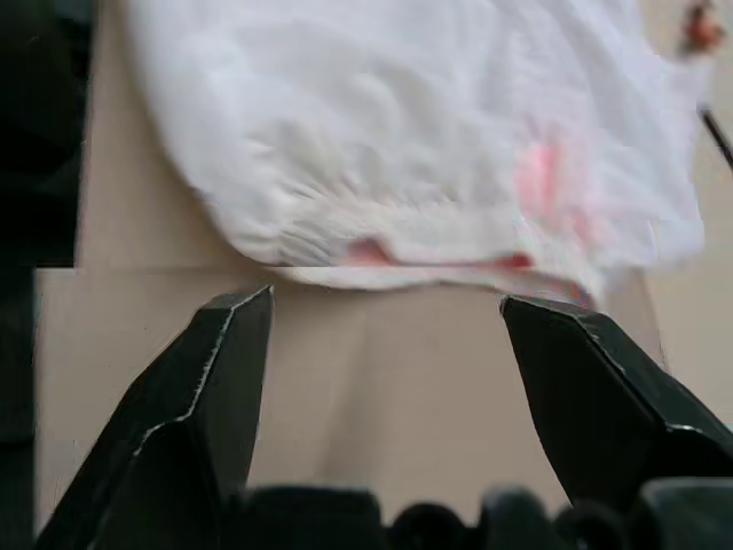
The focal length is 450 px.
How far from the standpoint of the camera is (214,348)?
2.60 inches

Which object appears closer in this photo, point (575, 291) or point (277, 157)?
point (277, 157)

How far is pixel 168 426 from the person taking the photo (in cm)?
5.7

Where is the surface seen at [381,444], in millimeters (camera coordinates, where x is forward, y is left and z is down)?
(168, -7, 63)

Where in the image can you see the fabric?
(401, 148)

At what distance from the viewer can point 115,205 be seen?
13.5cm

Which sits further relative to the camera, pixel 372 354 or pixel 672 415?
pixel 372 354

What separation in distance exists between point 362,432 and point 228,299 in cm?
10.0

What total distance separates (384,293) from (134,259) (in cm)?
8.9

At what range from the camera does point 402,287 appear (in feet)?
0.606

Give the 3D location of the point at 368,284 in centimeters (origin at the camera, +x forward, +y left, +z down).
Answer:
(16.3, -0.2, 0.4)

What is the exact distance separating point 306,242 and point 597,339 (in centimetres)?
9.4

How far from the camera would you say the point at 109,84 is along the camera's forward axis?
0.142 metres

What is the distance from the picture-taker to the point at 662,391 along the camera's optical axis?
0.198ft

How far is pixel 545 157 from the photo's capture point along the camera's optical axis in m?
0.241

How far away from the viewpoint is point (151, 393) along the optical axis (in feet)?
0.197

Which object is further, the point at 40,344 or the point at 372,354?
the point at 372,354

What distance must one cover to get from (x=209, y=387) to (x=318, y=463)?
4.12 inches
